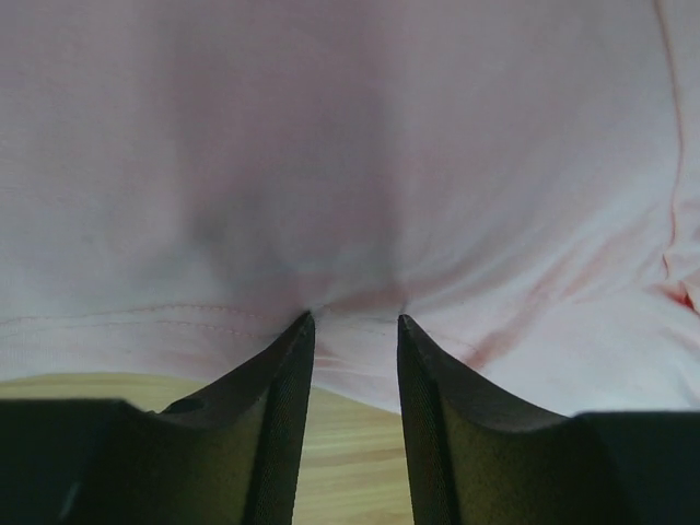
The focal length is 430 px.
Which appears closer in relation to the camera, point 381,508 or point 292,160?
point 292,160

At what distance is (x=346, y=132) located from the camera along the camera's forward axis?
0.114m

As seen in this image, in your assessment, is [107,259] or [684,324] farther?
[684,324]

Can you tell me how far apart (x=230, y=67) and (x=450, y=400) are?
0.086 m

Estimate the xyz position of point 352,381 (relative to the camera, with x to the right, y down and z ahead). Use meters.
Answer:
(-0.002, 0.050, 0.184)

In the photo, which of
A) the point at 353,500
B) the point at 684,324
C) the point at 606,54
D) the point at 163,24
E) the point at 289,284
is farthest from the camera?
the point at 353,500

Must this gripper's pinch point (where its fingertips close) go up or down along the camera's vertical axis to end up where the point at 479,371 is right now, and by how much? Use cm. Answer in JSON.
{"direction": "down", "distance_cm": 2.8}

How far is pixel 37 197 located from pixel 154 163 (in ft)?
0.100

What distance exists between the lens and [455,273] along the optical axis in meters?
0.154

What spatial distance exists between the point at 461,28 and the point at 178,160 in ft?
0.254

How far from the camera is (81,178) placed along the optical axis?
106 millimetres

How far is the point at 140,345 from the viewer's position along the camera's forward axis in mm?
148

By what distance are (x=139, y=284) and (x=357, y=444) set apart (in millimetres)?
147

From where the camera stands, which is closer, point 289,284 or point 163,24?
point 163,24

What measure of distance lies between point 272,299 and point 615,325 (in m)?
0.154

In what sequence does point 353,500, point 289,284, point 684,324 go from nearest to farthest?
point 289,284, point 684,324, point 353,500

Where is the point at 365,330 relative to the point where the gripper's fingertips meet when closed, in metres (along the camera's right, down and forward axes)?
(0.004, 0.005, 0.018)

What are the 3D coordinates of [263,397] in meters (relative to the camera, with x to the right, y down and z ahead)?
(-0.017, 0.024, 0.078)

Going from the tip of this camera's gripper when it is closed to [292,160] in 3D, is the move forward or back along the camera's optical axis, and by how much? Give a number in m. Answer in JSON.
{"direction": "back", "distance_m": 0.033}

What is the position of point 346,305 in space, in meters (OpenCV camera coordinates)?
(-0.004, 0.015, 0.157)

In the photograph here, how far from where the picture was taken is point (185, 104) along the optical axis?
0.100 metres

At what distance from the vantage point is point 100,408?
0.033m

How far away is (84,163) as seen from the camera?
10.4 cm

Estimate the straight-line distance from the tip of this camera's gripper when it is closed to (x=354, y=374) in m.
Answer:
0.042

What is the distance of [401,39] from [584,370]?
18.5cm

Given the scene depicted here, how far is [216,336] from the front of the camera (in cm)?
15.2

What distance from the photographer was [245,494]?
61mm
